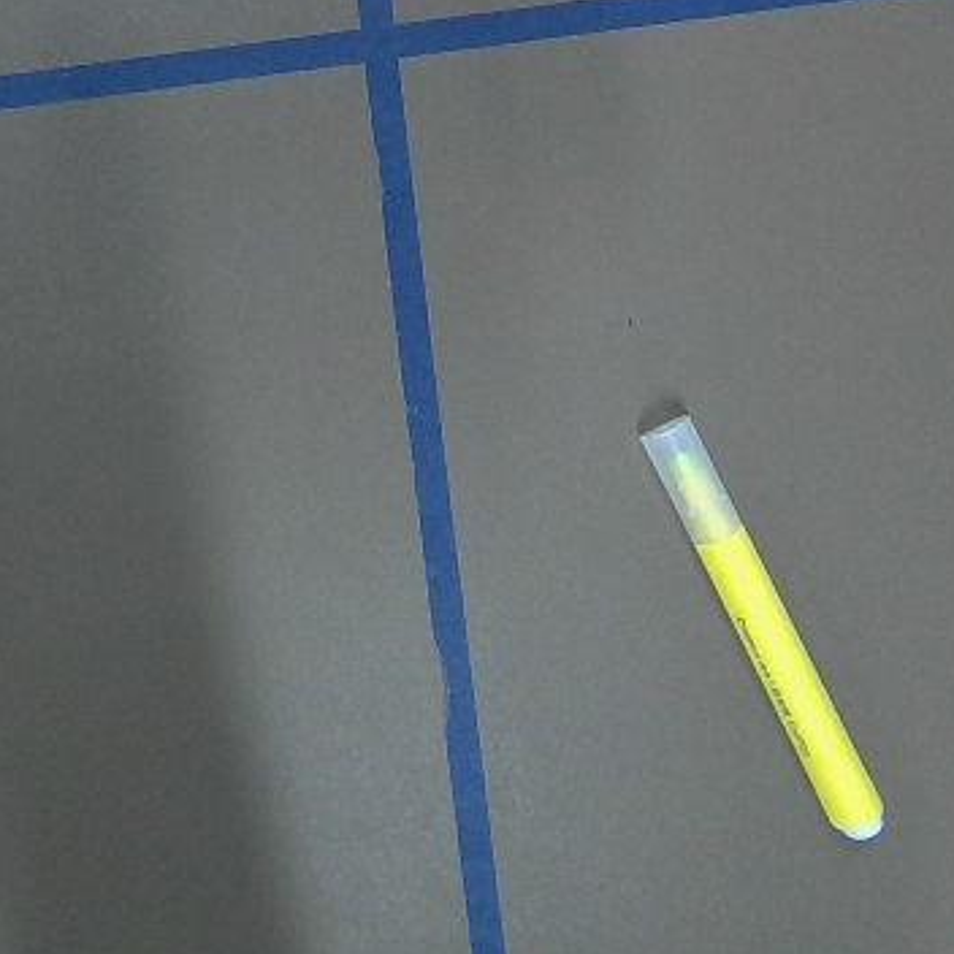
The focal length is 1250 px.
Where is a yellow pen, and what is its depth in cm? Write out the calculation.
Location: (768, 632)
Edges: (661, 416), (869, 840)
Size in the image = √((869 − 661)² + (840 − 416)²) = 472 px
True size ≈ 13.7 cm
Distance = focal length × true size ÷ size in the image = 1250 × 13.7 ÷ 472 = 36.3 cm
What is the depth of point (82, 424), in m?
0.378
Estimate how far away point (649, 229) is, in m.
0.373
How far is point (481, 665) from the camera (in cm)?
37.7
